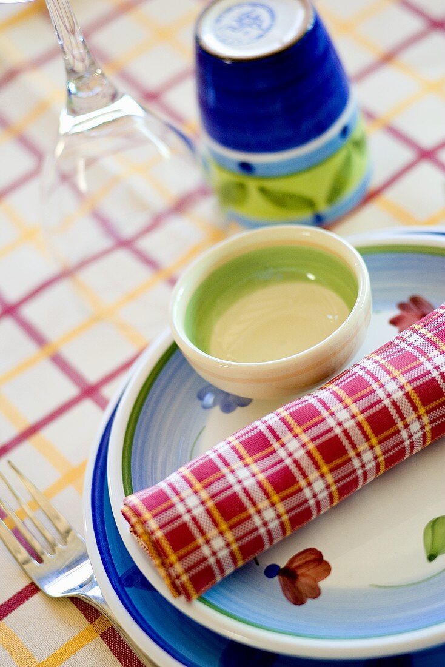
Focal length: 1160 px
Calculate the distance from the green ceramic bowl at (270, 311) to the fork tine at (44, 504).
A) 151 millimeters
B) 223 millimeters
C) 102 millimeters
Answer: A) 151 millimeters
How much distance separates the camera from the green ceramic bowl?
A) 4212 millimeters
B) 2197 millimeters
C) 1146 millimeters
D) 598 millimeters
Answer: D) 598 millimeters
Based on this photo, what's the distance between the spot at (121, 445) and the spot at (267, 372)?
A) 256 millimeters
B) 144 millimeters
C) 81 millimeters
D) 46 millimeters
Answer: C) 81 millimeters
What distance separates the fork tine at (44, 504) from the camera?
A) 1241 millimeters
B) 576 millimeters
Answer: B) 576 millimeters
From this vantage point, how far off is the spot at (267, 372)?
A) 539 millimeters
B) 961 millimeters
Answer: A) 539 millimeters
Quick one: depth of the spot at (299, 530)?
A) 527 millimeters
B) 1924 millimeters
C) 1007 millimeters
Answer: A) 527 millimeters
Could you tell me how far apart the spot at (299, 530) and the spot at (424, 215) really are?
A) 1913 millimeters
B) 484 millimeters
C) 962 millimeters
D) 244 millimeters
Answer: D) 244 millimeters
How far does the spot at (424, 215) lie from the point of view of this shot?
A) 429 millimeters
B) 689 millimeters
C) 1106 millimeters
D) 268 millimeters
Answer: B) 689 millimeters
